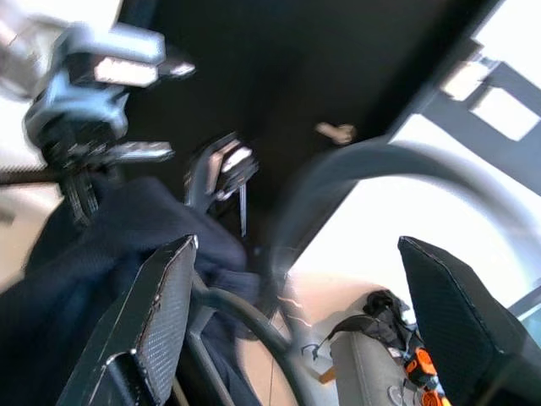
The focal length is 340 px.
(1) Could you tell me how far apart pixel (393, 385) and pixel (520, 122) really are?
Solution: Around 84.4 centimetres.
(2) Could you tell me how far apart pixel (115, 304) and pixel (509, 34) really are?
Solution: Around 112.6 centimetres.
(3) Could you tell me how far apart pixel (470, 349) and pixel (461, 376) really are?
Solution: Around 0.7 centimetres.
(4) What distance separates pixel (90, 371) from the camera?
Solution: I'd estimate 6.5 centimetres.
